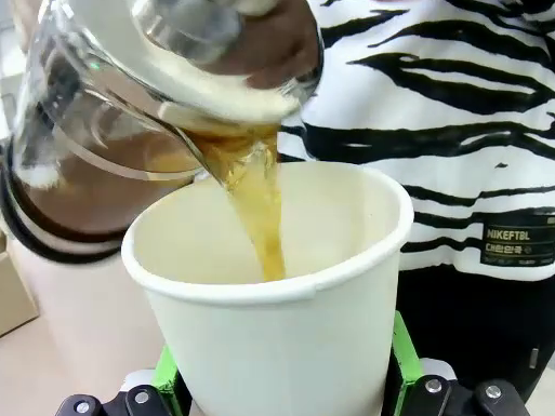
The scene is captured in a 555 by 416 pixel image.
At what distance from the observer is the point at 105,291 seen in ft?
1.467

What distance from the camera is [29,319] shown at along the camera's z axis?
399 millimetres

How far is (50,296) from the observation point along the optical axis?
1.484ft

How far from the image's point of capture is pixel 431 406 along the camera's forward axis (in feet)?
0.289

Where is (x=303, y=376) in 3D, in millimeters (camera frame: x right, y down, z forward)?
(6, 40, 88)

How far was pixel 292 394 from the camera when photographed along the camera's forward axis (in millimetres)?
91

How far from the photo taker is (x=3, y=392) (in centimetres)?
28.6

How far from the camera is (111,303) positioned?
1.384 feet

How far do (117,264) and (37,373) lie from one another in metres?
0.217

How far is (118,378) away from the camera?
303 mm

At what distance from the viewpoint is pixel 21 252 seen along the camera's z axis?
606mm

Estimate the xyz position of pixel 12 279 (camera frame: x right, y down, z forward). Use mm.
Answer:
(-308, 79, 381)

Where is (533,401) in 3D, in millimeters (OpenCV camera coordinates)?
(878, 636, 1015)
